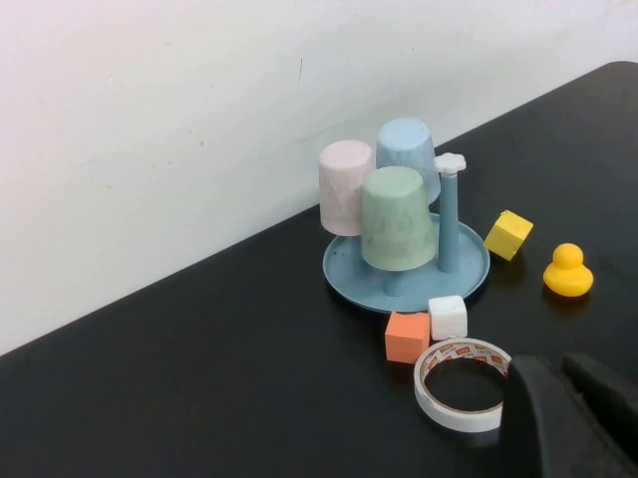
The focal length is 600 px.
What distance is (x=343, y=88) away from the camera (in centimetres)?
80.8

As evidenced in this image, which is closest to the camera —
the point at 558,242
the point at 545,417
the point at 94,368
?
the point at 545,417

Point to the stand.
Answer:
(351, 280)

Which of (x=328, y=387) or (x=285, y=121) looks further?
(x=285, y=121)

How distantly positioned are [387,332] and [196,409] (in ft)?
0.64

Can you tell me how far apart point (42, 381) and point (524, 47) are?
2.885 feet

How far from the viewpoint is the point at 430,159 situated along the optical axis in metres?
0.65

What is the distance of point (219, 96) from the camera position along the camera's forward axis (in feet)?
2.28

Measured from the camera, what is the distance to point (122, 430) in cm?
55.0

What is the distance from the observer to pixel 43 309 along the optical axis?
67.0cm

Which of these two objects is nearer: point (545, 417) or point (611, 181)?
point (545, 417)

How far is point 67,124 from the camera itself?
0.60 m

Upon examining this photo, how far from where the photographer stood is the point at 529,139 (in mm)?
979

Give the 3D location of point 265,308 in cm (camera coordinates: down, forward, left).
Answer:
(7.1, 67.8, 6.3)

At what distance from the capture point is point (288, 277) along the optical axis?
724 mm

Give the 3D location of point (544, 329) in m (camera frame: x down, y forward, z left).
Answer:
(0.086, 0.618, -0.226)

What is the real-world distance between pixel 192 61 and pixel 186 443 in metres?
0.39

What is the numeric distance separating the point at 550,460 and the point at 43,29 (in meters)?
0.59
